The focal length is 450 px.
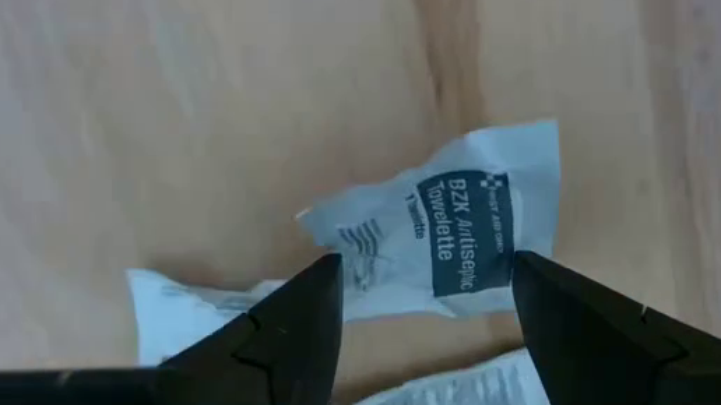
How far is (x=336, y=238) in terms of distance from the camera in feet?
0.35

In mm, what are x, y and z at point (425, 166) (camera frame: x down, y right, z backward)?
(-8, 15, -100)

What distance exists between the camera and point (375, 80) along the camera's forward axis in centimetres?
9.8

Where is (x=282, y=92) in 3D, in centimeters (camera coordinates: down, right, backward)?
(-2.5, -1.7, -10.1)

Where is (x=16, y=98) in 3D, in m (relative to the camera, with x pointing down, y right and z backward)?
(-0.024, -0.080, -0.108)

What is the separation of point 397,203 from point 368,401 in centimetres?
5.6

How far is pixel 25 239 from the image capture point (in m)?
0.12

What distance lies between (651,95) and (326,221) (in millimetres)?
77

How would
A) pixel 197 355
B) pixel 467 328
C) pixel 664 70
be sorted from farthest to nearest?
pixel 467 328, pixel 664 70, pixel 197 355

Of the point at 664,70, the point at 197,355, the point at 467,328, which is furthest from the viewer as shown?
the point at 467,328

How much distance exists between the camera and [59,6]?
0.332 feet

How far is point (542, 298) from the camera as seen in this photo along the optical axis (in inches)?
3.47

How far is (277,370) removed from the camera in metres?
0.06

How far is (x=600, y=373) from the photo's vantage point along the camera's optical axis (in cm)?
7.0

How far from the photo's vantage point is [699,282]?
0.10 metres

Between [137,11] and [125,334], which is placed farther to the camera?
[125,334]

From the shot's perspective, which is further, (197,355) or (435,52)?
(435,52)

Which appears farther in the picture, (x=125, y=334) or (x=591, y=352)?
(x=125, y=334)

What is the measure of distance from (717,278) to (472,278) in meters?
0.06

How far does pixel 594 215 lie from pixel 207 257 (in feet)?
0.31

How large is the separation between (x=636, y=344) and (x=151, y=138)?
0.10 m

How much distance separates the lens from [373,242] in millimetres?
106
